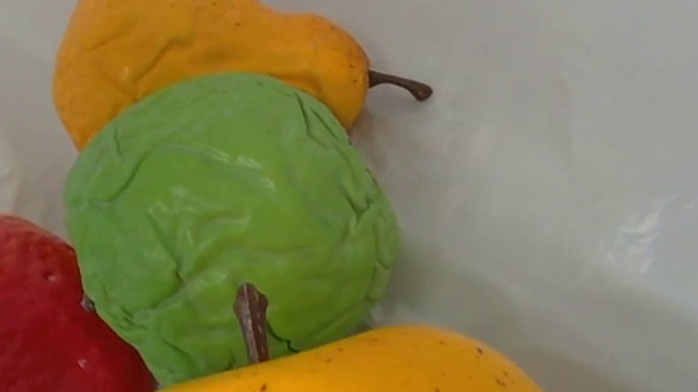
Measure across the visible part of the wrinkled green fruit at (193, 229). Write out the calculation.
Real size: about 5.9 cm
Edge pixels: (81, 263), (373, 177)
Apparent size = sqrt((373 - 81)^2 + (263 - 177)^2) = 304 px
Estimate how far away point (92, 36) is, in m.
0.158
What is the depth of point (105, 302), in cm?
11.8
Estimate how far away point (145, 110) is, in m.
0.122
